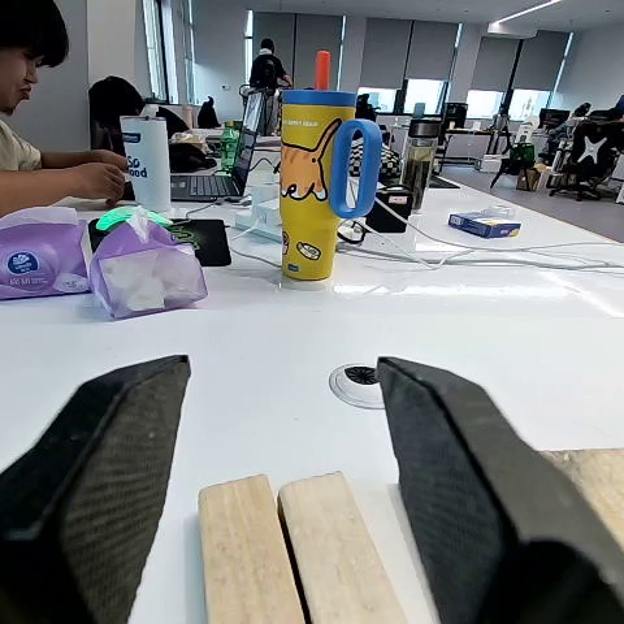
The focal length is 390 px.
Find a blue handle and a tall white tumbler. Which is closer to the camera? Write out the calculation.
Blue handle: at (372, 139), depth ~ 39.9 cm
Tall white tumbler: at (144, 133), depth ~ 74.5 cm
Depths: 39.9 < 74.5
Closer to the camera: blue handle
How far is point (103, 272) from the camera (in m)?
0.358
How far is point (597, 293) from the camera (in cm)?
50.2
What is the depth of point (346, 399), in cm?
28.9
